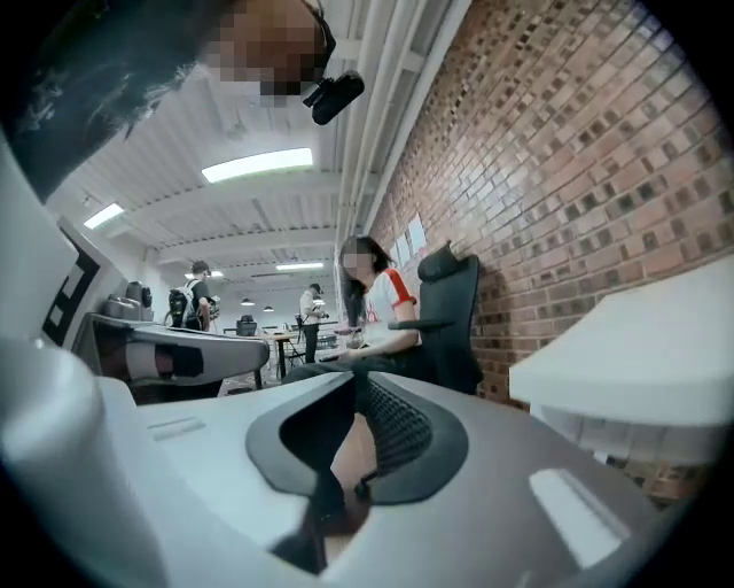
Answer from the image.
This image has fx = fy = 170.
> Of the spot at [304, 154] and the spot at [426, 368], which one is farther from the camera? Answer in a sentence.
Between the spot at [426, 368] and the spot at [304, 154], the more distant from the lens is the spot at [304, 154].
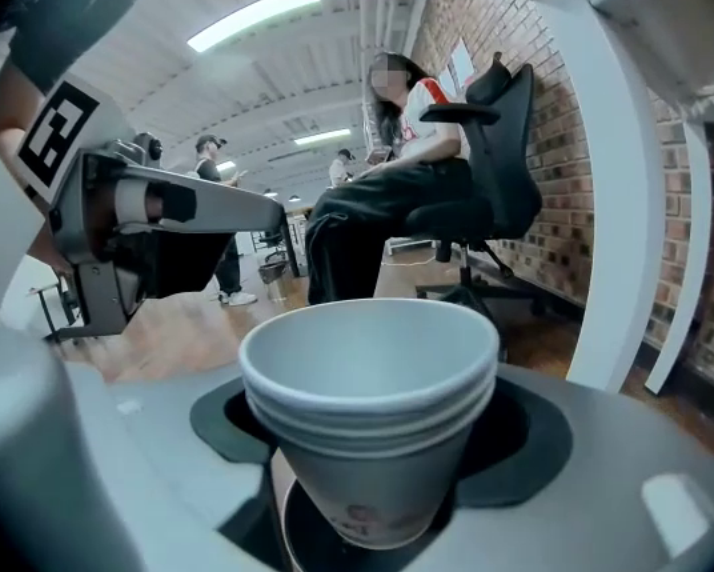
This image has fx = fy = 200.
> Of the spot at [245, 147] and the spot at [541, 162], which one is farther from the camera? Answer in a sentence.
Between the spot at [541, 162] and the spot at [245, 147], the more distant from the lens is the spot at [245, 147].
